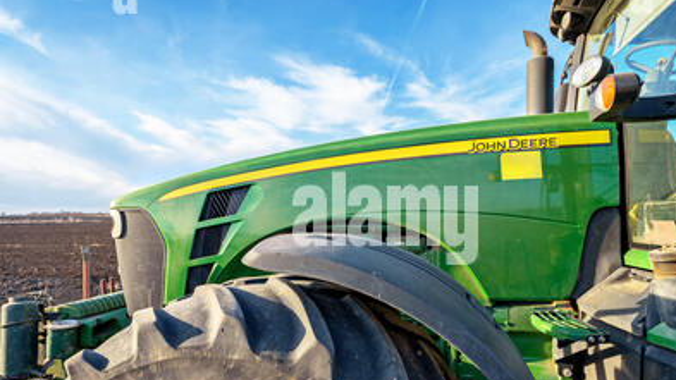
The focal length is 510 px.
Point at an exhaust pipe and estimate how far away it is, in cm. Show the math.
Location: (539, 76)
Edges: (537, 33), (540, 114)
Size in the image = sqrt((540 - 537)^2 + (114 - 33)^2) = 81 px
Real size ≈ 44.5 cm
Distance = focal length * real size / size in the image = 510 * 44.5 / 81 = 280.2 cm
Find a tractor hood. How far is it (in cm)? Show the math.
Location: (322, 157)
Edges: (112, 205), (553, 116)
Size in the image = sqrt((553 - 112)^2 + (205 - 116)^2) = 450 px
Real size ≈ 207.3 cm
Distance = focal length * real size / size in the image = 510 * 207.3 / 450 = 234.9 cm
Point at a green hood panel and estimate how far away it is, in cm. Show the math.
Location: (496, 172)
Edges: (114, 207), (616, 190)
Size in the image = sqrt((616 - 114)^2 + (207 - 190)^2) = 502 px
Real size ≈ 223.1 cm
Distance = focal length * real size / size in the image = 510 * 223.1 / 502 = 226.7 cm
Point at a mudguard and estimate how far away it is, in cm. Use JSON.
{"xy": [429, 310], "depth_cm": 148.2}
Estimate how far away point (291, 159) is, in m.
2.380
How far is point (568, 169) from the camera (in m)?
2.213
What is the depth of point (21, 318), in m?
2.530
